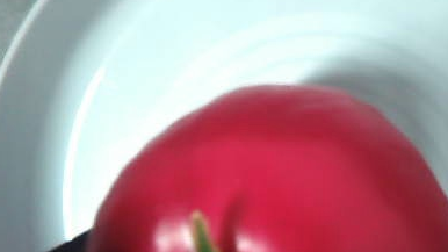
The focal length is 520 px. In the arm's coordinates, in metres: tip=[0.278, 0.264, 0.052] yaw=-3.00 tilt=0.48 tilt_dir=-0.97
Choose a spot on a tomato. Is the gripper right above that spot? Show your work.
Tomato: at (286, 218)
Where the gripper would land: (298, 238)
Error right in the picture ≈ 0.008 m, ignoring height (the point only appears left of the landing spot because of the viewpoint)
Error up in the picture ≈ 0.011 m
Picture right, in the arm's axes = (cos(yaw), sin(yaw)) = (cos(-3.00), sin(-3.00)) = (-0.990, -0.141)
Picture up, in the arm's axes = (-sin(yaw), cos(yaw)) = (0.141, -0.990)
Move = error right · picture right + error up · picture up = 0.008 · (-0.990, -0.141) + 0.011 · (0.141, -0.990) = (-0.006, -0.012) m
Target = tip + move = (0.278, 0.264) + (-0.006, -0.012) = (0.272, 0.252) m
Length of the move = √((-0.006)² + (-0.012)²) = 0.013 m
Lined up (within 0.02 m)? 0.013 < 0.02, so yes
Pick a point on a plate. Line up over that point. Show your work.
Plate: at (29, 126)
Where the gripper would land: (298, 238)
Error right in the picture ≈ -0.082 m
Error up in the picture ≈ 0.026 m
Picture right, in the arm's axes = (cos(yaw), sin(yaw)) = (cos(-3.00), sin(-3.00)) = (-0.990, -0.141)
Picture up, in the arm's axes = (-sin(yaw), cos(yaw)) = (0.141, -0.990)
Move = error right · picture right + error up · picture up = -0.082 · (-0.990, -0.141) + 0.026 · (0.141, -0.990) = (0.085, -0.014) m
Target = tip + move = (0.278, 0.264) + (0.085, -0.014) = (0.363, 0.250) m
Length of the move = √(0.085² + (-0.014)²) = 0.086 m
Already lined up (within 0.02 m)? 0.086 ≥ 0.02, so no
